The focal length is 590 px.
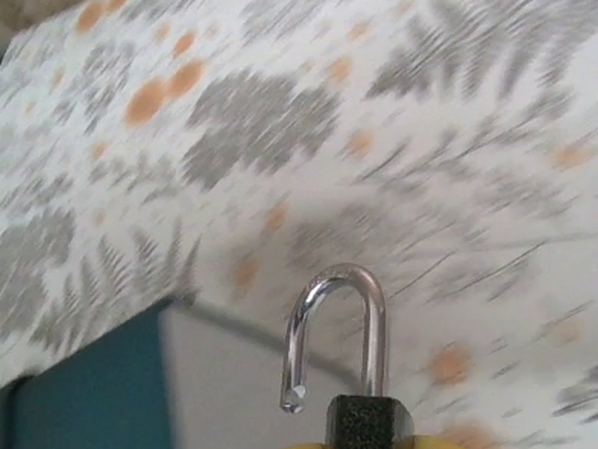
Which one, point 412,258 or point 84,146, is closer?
point 412,258

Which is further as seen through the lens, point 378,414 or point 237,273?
point 237,273

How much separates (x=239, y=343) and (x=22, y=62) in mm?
564

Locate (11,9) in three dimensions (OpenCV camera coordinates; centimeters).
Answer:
(-30.6, -22.9, 66.7)

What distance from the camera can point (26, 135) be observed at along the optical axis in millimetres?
563

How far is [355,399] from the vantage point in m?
0.084

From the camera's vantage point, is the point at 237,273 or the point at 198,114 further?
the point at 198,114

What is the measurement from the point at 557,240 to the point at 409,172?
0.085 m

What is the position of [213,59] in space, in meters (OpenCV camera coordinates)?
(-0.061, -0.118, 0.435)

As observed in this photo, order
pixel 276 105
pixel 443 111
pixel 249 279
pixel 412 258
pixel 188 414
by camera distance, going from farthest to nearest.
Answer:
pixel 276 105, pixel 249 279, pixel 443 111, pixel 412 258, pixel 188 414

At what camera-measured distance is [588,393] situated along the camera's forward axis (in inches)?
8.09

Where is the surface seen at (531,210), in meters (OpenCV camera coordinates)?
(0.100, -0.006, 0.247)

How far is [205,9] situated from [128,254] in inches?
7.97

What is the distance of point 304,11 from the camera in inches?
15.64

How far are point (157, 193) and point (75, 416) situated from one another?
255 mm

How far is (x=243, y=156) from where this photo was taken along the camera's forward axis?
0.372 meters

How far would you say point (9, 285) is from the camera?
47.2 centimetres

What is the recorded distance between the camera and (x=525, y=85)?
0.274 metres

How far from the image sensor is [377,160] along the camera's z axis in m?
0.308

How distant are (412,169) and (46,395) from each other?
19.0cm

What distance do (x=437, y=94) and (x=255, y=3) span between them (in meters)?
0.189

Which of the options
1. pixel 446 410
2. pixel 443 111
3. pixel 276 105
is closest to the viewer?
pixel 446 410

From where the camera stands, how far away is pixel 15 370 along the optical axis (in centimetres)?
42.2
